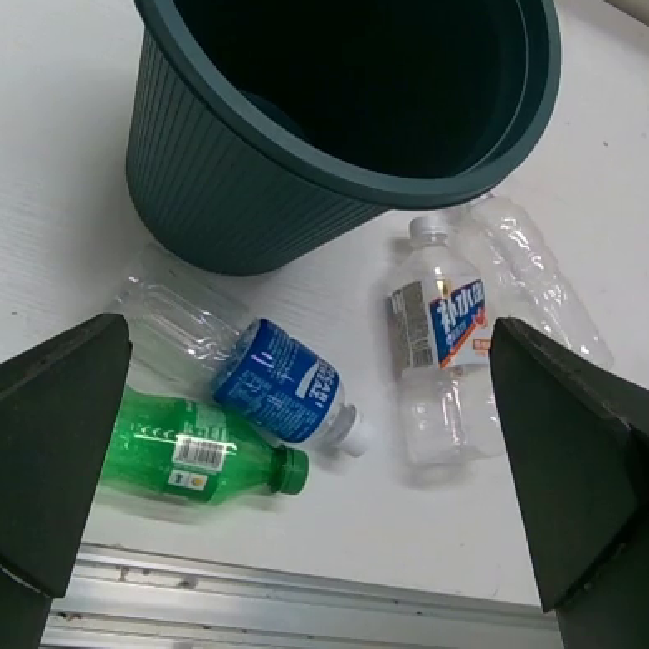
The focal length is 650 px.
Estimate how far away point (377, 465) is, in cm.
50.2
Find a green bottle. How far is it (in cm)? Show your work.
Pixel: (173, 445)
Edges: (198, 500), (219, 408)
Apparent size = sqrt((219 - 198)^2 + (500 - 408)^2) = 94 px
Actual size ≈ 5.6 cm
Distance = focal length * actual size / apparent size = 650 * 5.6 / 94 = 38.7 cm
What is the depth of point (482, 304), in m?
0.513
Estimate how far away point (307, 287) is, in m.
0.523
